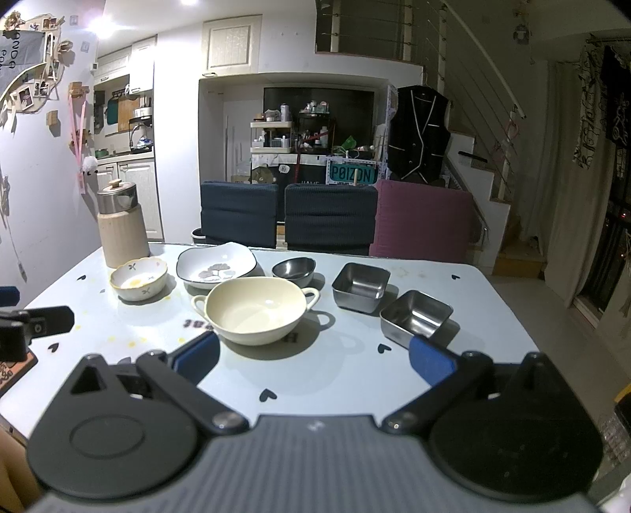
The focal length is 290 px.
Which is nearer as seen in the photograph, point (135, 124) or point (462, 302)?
point (462, 302)

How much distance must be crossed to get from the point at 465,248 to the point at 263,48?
2156 millimetres

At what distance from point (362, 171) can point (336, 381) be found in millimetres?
1904

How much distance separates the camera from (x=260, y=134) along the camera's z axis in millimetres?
2134

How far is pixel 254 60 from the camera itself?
1.662 meters

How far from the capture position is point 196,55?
5.340 ft

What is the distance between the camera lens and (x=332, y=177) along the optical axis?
2107 millimetres

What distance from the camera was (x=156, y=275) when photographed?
62.5cm

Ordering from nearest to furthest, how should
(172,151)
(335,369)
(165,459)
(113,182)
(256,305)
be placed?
(165,459), (335,369), (256,305), (113,182), (172,151)

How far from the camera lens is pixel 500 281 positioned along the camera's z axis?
2.272 m

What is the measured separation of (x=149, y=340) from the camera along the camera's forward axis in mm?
451

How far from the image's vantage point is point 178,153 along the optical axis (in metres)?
2.014

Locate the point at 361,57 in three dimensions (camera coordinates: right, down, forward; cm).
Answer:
(31.5, -145.7, 161.9)

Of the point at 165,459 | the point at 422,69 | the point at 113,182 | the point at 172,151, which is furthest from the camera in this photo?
the point at 172,151

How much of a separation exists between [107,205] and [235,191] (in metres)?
0.589

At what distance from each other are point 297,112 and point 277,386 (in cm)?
215.7

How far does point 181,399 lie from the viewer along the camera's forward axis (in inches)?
2.43

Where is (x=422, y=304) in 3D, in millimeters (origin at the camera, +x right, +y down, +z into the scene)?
(211, 70, 549)

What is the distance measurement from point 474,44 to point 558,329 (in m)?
2.287

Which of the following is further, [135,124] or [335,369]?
[135,124]

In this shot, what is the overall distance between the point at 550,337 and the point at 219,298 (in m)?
2.224

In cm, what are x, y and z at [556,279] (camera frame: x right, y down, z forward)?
(231.8, 10.8, 211.3)

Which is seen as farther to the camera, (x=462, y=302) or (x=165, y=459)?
(x=462, y=302)
